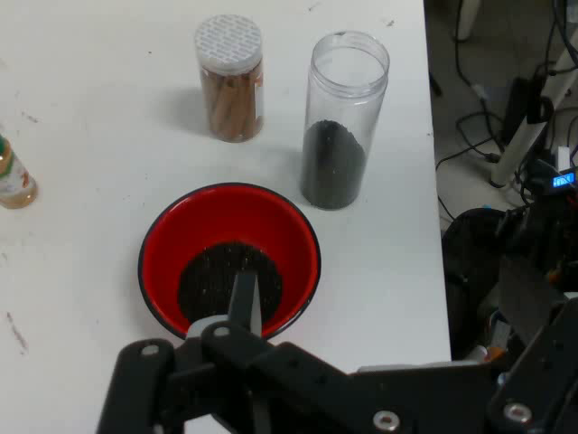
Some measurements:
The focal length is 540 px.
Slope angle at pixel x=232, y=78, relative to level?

approximately 87°

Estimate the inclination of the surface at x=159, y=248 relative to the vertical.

approximately 19°

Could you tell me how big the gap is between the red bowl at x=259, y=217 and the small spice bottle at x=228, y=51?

approximately 0.093 meters

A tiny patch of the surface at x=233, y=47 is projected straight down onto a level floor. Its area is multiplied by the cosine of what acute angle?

approximately 1°

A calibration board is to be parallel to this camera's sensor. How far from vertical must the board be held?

approximately 60°

